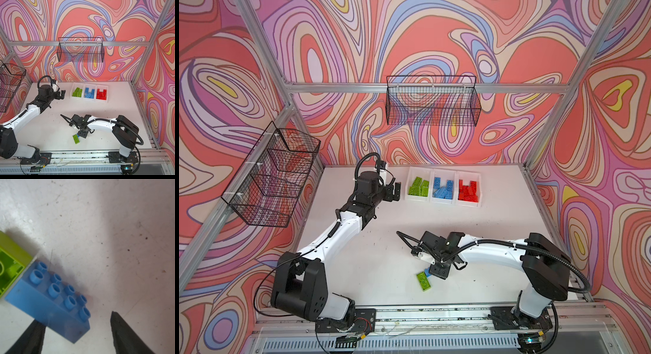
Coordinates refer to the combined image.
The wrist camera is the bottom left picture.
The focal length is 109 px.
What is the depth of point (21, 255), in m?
0.080
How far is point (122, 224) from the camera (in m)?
0.093
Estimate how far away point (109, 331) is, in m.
0.129
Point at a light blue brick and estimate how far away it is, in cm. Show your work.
Location: (51, 303)
Edge pixels: (20, 278), (88, 330)
Size in pixels = sqrt((88 - 20)**2 + (330 - 278)**2) = 86 px
True size ~ 6.3 cm
Distance = focal length * true size / size in pixels = 109 * 6.3 / 86 = 8.0 cm
